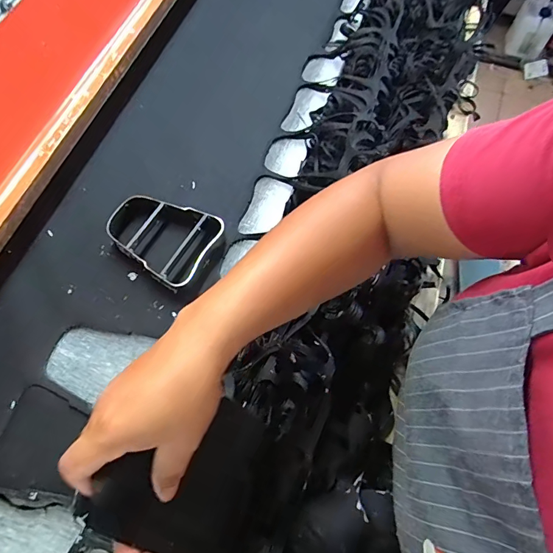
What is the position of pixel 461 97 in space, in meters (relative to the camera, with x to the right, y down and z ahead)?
(0.274, -0.266, 0.600)

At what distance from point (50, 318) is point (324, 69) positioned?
21.41 inches

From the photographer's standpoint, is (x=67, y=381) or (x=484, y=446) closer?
(x=484, y=446)

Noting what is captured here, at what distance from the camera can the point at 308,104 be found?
63.6 cm

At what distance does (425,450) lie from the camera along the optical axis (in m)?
0.28

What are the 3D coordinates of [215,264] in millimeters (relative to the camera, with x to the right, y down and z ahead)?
(-78, -15, 515)

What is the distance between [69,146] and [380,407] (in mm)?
497

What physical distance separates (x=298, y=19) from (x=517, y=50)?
172.7 centimetres

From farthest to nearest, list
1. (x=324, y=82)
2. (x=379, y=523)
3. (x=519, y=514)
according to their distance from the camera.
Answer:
(x=324, y=82)
(x=379, y=523)
(x=519, y=514)

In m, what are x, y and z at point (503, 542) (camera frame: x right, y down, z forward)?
(0.118, 0.139, 0.211)

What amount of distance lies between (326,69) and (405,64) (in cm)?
12.5

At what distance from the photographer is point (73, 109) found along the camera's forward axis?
0.53m

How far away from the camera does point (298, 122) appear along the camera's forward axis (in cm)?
60.5

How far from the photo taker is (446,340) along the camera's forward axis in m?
0.28

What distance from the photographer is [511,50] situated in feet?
6.38

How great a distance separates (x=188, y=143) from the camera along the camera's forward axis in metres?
0.60

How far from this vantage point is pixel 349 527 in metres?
0.36

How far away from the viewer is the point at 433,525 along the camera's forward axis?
0.25 metres

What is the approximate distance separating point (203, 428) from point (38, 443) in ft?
0.85

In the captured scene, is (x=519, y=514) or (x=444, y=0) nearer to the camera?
(x=519, y=514)

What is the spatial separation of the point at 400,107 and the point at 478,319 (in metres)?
0.46

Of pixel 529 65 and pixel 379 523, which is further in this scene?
pixel 529 65

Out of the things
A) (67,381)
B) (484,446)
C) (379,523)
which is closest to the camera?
(484,446)
